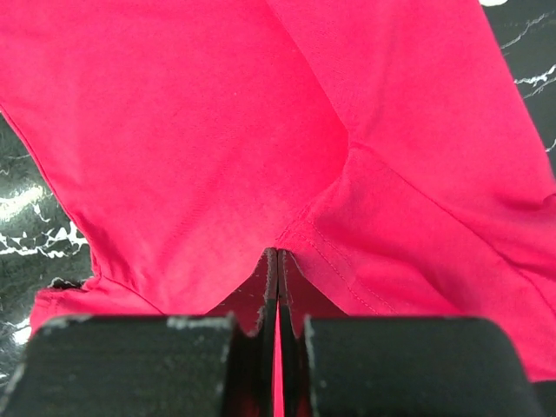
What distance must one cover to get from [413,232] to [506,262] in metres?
0.06

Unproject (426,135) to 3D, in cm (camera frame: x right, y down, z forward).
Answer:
(9.0, -4.7, 20.9)

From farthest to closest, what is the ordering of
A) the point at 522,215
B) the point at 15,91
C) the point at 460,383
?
1. the point at 15,91
2. the point at 522,215
3. the point at 460,383

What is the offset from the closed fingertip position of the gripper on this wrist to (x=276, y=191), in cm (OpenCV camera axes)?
(-0.2, -3.4, 8.7)

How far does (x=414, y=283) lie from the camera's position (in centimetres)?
21.2

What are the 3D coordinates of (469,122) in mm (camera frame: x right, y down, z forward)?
(113, -54, 202)

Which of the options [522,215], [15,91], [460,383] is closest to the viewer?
[460,383]

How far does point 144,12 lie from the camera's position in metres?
0.22

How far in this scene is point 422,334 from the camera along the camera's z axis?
3.3 cm

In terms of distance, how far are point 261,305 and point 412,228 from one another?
157 millimetres

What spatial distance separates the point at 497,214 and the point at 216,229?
184mm

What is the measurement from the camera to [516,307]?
0.21 metres

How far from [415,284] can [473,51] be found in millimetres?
141

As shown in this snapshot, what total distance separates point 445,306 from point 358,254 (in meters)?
0.07

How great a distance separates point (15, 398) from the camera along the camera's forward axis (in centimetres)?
3.0

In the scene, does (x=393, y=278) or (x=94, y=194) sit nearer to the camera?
(x=393, y=278)

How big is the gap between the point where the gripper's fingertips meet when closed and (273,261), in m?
0.02

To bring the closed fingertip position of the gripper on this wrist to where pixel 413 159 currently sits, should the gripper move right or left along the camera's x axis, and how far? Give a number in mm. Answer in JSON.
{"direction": "right", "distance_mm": 85}

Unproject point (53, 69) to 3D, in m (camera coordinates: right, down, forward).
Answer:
(-0.162, -0.101, 0.239)

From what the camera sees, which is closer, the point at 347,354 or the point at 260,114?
the point at 347,354

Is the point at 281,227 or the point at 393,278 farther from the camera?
the point at 281,227

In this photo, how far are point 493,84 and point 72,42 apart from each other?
0.900 feet

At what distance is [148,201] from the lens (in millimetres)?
248

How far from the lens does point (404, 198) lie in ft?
0.71

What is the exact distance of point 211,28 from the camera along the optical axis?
0.22 meters

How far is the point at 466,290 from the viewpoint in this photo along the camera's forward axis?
21.4cm

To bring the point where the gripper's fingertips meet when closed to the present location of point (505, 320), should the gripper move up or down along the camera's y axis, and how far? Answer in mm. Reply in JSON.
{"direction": "down", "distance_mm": 49}
